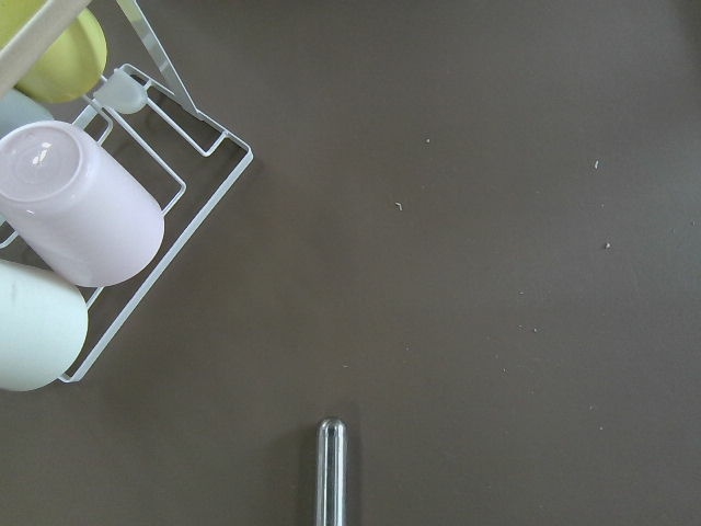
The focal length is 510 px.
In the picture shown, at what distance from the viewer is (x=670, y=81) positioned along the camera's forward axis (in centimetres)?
45.8

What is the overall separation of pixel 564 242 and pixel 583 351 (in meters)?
0.090

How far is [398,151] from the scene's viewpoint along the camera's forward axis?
17.16 inches

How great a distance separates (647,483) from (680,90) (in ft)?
1.117

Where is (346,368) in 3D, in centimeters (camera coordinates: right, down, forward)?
(-0.3, 8.1, 40.2)

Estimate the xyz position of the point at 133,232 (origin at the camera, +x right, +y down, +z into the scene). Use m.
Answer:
(-0.127, -0.019, 0.298)

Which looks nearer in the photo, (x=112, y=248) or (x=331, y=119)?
(x=112, y=248)

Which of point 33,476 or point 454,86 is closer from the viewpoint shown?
point 33,476

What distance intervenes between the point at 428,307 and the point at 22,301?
27.8 cm

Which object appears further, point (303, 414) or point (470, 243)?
point (470, 243)

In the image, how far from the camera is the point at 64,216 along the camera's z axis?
258mm

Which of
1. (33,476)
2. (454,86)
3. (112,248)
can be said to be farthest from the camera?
(454,86)

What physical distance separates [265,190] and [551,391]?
11.16 inches

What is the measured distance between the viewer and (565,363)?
1.345ft

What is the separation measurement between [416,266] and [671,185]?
236 mm

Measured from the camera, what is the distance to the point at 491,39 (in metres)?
0.458

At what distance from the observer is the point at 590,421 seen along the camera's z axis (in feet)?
1.321

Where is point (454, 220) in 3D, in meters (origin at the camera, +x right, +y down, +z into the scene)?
(0.086, -0.038, 0.427)

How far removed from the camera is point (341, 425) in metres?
0.378

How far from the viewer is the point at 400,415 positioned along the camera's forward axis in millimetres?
398

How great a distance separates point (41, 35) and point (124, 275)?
0.444 ft

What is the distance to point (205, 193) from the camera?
1.382 feet

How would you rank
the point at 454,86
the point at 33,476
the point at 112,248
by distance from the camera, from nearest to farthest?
the point at 112,248 < the point at 33,476 < the point at 454,86
